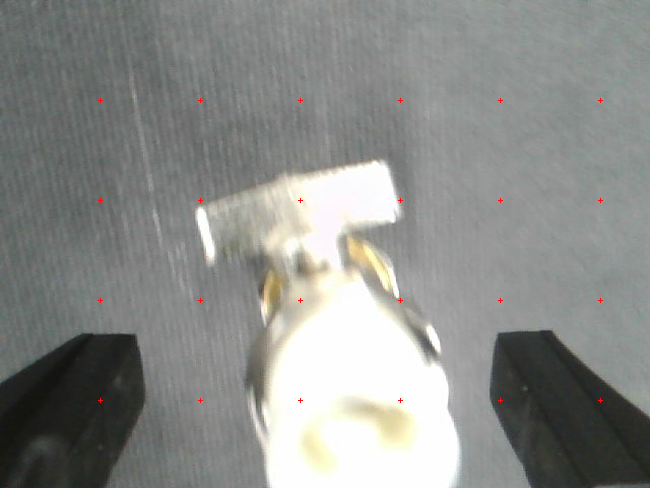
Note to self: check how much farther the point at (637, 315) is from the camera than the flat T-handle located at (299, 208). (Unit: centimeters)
Approximately 4.2 centimetres
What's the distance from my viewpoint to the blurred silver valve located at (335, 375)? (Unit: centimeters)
Approximately 9.3 centimetres
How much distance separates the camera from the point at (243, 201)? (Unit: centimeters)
Approximately 12.4 centimetres
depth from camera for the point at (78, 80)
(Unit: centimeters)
Approximately 13.5 centimetres
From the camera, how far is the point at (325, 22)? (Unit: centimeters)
Approximately 13.8 centimetres
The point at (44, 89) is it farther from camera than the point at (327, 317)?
Yep
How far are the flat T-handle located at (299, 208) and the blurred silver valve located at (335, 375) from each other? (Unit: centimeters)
Approximately 4.8 centimetres
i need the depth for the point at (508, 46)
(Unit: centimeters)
Approximately 14.5 centimetres
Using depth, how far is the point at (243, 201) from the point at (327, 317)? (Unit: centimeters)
Approximately 4.0 centimetres
